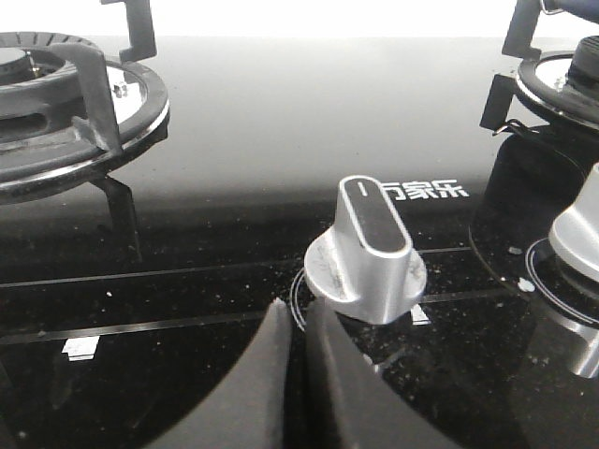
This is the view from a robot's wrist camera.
| tool-frame move to the silver control knob at (362,266) (mm) | right: 19, then up: 7, then forward: 25 |
